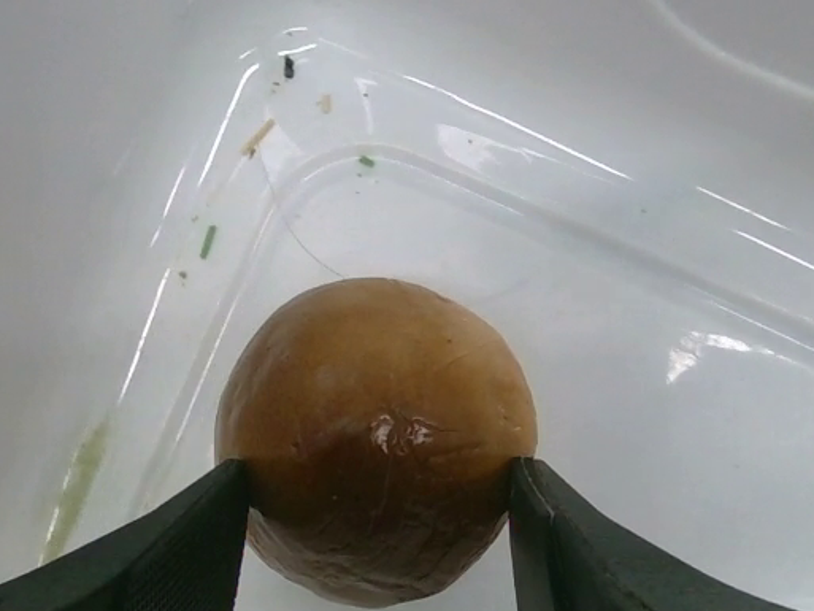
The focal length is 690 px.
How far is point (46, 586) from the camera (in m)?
0.080
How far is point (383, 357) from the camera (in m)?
0.135
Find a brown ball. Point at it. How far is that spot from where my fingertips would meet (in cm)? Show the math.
Where the fingertips would meet: pixel (378, 475), depth ≈ 14.9 cm
Brown ball: pixel (375, 421), depth ≈ 13.0 cm
Ahead = object depth − fingertip depth = 13.0 − 14.9 = -1.9 cm
Right of the fingertips ≈ 0.0 cm
Down from the fingertips ≈ -1.3 cm
Straight-line distance = √(ahead² + right² + down²) = √((-1.9)² + 0.0² + (-1.3)²) = 2.3 cm
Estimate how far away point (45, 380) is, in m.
0.195
